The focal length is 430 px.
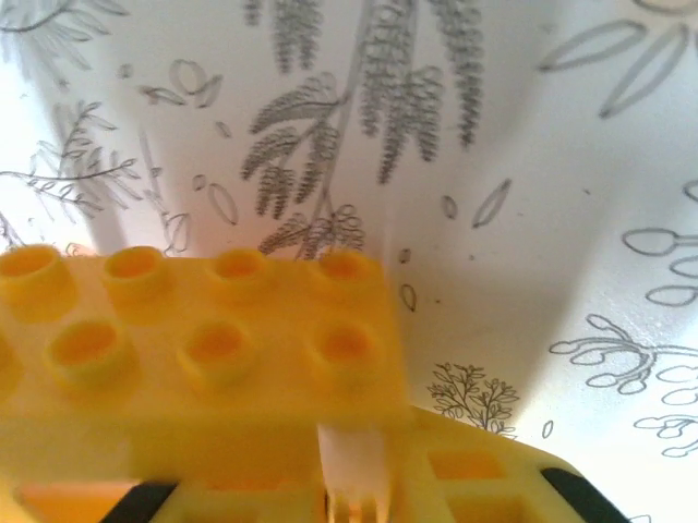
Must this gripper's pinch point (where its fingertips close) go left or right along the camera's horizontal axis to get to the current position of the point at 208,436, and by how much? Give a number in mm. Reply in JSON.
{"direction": "left", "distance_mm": 20}

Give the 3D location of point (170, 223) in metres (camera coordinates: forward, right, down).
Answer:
(0.093, -0.040, -0.008)

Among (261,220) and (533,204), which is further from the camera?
(261,220)

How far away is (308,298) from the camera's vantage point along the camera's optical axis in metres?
0.067

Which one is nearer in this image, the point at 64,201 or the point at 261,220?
the point at 261,220

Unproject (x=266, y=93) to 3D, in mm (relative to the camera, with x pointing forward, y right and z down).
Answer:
(67, -13, -27)

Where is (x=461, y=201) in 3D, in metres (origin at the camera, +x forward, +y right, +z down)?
(0.064, 0.016, -0.009)

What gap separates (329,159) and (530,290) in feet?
0.126

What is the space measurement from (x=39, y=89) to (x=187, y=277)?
55 millimetres

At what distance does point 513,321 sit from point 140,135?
78 millimetres

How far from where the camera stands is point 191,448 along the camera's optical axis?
2.19 inches

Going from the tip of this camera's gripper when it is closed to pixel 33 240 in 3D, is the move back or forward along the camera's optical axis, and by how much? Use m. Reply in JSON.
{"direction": "forward", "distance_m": 0.028}

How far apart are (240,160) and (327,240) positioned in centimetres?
2.1

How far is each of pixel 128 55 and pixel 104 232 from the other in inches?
1.92

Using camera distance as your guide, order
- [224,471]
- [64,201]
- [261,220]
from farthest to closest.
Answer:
[64,201]
[261,220]
[224,471]

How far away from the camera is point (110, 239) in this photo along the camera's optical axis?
10.6 cm

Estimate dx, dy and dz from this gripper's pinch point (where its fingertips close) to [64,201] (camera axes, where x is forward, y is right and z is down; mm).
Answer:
(12, -73, -51)

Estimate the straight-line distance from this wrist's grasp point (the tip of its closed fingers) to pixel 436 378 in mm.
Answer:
21

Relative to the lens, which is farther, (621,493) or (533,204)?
(621,493)

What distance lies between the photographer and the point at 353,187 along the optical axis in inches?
2.76

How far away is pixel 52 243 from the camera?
4.65 inches

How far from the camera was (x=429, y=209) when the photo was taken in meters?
0.067

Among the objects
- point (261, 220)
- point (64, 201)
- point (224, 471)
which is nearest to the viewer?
point (224, 471)

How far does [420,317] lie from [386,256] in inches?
0.55

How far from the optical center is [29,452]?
55 mm

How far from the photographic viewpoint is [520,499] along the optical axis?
57mm

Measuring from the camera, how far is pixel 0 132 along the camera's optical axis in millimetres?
100
